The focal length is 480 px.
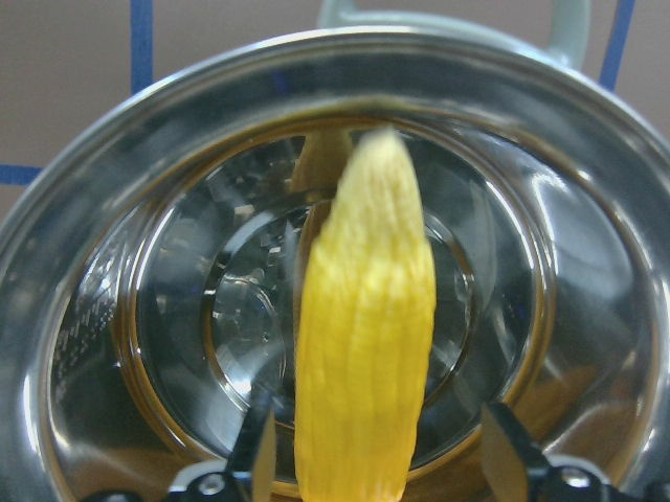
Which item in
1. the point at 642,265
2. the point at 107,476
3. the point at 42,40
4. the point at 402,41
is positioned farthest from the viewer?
the point at 42,40

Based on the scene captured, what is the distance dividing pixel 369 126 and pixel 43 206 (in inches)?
3.59

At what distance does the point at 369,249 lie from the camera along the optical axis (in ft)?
0.51

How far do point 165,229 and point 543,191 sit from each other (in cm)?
15.1

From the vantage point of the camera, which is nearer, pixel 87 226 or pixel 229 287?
pixel 87 226

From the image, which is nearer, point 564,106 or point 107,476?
point 564,106

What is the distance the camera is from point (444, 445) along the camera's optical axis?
0.25 m

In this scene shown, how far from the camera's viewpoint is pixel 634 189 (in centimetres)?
13.6

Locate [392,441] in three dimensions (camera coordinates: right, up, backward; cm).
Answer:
(2.0, -7.3, -18.3)

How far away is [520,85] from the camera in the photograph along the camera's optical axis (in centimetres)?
11.9

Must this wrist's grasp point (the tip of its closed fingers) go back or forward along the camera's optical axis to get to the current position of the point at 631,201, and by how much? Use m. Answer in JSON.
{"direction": "back", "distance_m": 0.020}

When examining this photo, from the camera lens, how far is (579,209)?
0.17 m

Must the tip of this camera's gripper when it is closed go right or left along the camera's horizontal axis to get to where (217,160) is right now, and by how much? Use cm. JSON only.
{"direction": "left", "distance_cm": 5.0}

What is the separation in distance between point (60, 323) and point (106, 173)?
0.05m

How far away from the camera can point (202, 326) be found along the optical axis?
233 millimetres

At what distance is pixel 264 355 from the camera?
242 mm

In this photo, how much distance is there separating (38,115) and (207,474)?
20.2cm

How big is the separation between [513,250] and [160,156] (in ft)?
0.51

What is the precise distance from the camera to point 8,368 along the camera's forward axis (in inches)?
5.36

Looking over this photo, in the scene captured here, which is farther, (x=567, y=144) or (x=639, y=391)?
(x=639, y=391)

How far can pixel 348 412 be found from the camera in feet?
0.57

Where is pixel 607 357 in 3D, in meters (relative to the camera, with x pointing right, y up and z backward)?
(0.106, -0.042, -0.191)

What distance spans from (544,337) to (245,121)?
16.8cm

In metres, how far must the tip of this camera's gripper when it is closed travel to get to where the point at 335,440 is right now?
0.02

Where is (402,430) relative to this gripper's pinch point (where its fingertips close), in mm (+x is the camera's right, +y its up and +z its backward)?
(12, -10, -23)

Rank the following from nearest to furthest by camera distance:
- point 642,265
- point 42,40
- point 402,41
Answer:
point 402,41 < point 642,265 < point 42,40

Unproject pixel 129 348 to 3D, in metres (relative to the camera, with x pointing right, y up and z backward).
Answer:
(-0.091, -0.043, -0.210)
